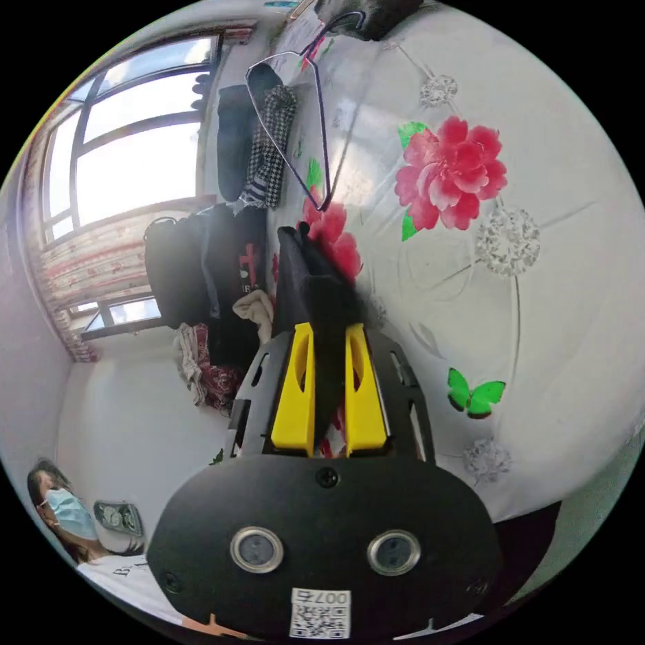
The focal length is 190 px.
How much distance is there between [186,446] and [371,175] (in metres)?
1.959

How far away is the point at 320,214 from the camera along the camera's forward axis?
0.793ft

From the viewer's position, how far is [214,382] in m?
1.326

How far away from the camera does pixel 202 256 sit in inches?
21.12

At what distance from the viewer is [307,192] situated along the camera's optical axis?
24.2 cm

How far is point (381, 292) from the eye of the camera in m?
0.161

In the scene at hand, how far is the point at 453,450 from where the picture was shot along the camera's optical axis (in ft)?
0.325

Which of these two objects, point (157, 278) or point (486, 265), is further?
point (157, 278)

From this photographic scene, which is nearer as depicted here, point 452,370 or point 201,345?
point 452,370

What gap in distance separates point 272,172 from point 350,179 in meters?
0.325

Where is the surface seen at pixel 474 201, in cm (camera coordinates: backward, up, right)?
(-7.5, 6.8, 8.4)

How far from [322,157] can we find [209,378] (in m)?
1.570

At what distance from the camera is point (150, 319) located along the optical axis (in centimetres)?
139.2

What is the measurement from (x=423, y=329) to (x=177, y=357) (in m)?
2.042

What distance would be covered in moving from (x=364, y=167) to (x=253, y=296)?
60.3cm

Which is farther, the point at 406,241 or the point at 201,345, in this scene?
the point at 201,345

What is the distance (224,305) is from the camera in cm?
65.3

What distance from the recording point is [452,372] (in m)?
0.105

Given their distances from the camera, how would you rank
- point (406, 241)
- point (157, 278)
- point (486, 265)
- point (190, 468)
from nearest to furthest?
point (486, 265) < point (406, 241) < point (157, 278) < point (190, 468)

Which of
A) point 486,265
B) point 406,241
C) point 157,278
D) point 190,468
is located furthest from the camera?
point 190,468

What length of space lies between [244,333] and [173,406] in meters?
1.474

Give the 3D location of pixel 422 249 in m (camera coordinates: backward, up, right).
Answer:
(-0.116, 0.050, 0.068)

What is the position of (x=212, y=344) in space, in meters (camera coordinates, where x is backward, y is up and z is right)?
(-0.812, -0.101, -0.513)
